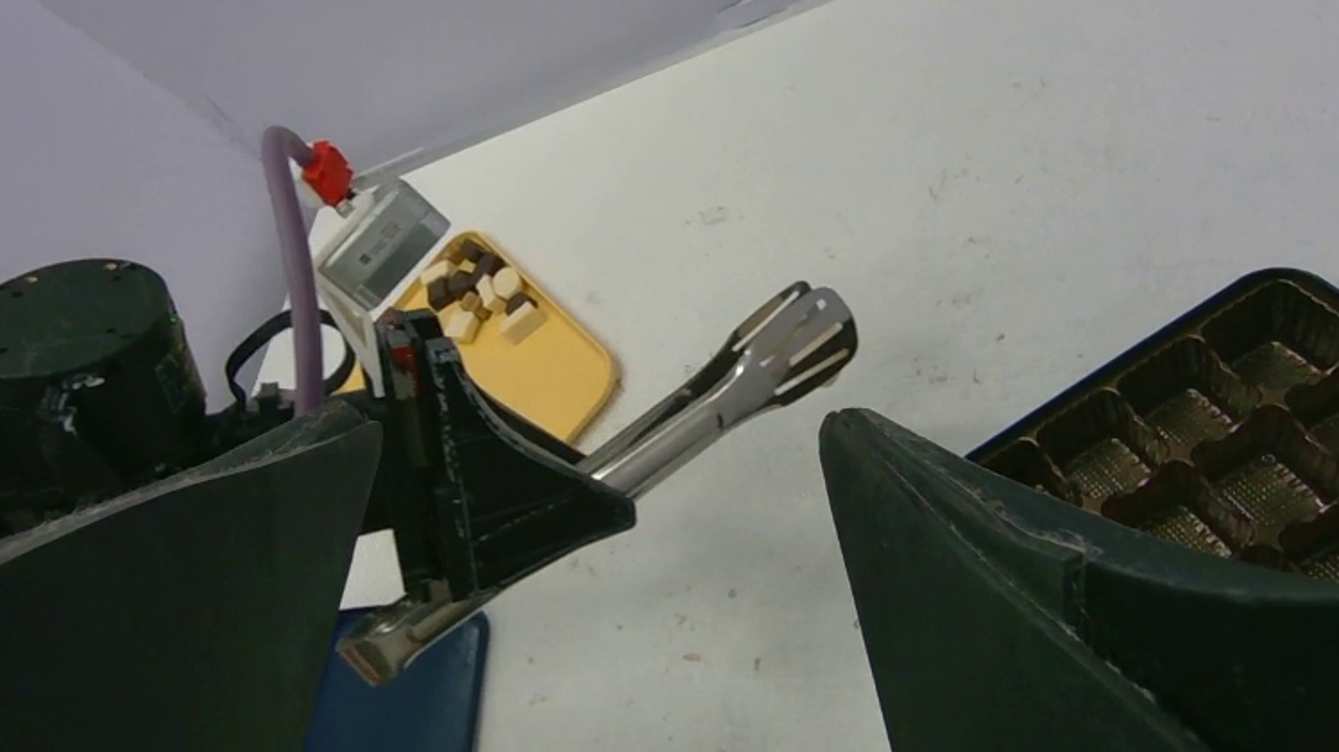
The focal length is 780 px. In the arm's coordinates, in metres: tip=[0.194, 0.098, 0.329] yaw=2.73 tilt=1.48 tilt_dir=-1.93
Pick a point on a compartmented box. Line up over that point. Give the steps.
Compartmented box: at (1203, 443)
Spot straight below the gripper: (965, 671)
Error right in the picture ≈ 0.129 m
Error up in the picture ≈ 0.078 m
Picture right, in the arm's axes = (cos(yaw), sin(yaw)) = (cos(2.73), sin(2.73)) = (-0.916, 0.400)
Picture up, in the arm's axes = (-sin(yaw), cos(yaw)) = (-0.400, -0.916)
Move = error right × picture right + error up × picture up = 0.129 × (-0.916, 0.400) + 0.078 × (-0.400, -0.916) = (-0.149, -0.020) m
Target = tip + move = (0.194, 0.098) + (-0.149, -0.020) = (0.045, 0.078) m
Length of the move = √((-0.149)² + (-0.020)²) = 0.150 m
Already lined up (within 0.02 m)? 0.150 ≥ 0.02, so no
